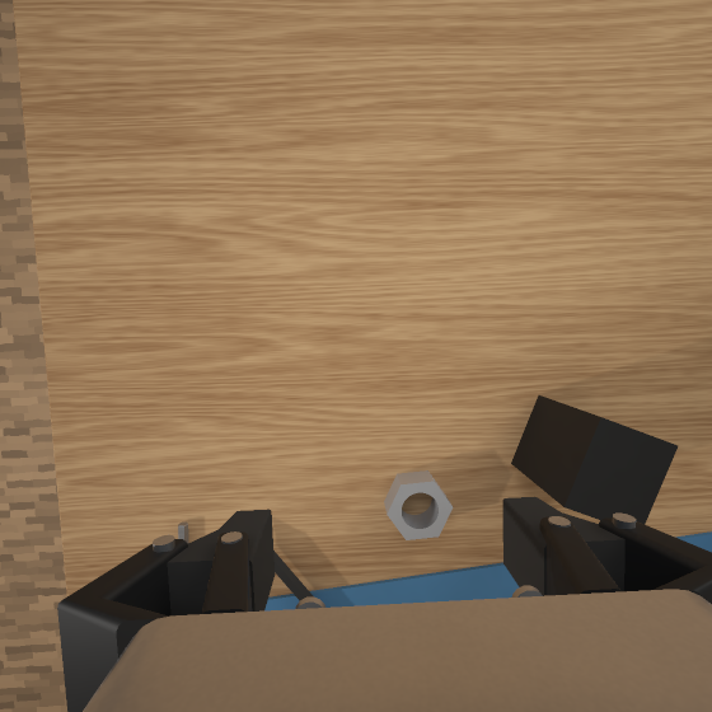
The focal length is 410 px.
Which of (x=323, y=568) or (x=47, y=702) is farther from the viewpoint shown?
(x=47, y=702)

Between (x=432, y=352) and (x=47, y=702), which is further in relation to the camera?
(x=47, y=702)

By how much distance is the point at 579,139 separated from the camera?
23.1cm

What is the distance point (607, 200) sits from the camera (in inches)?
9.20

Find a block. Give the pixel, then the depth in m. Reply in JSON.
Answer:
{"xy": [593, 462], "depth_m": 0.184}

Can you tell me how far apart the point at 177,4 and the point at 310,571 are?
0.326m

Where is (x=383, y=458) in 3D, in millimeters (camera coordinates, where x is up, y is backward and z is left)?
(-60, -241, -16)

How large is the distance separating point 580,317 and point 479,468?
10.6 cm

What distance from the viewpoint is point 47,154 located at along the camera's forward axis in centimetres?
22.3

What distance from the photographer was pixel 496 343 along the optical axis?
23.8cm

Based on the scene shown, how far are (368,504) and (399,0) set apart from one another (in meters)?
0.283

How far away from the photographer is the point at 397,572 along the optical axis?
24.6cm

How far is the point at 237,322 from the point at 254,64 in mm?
141

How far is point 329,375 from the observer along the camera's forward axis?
9.30 inches

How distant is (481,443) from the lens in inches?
9.53

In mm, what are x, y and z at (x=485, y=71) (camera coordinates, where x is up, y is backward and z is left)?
(157, -226, -72)

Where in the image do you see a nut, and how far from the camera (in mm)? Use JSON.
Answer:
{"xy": [424, 520], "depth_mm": 235}

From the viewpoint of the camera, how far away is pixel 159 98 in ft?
0.729
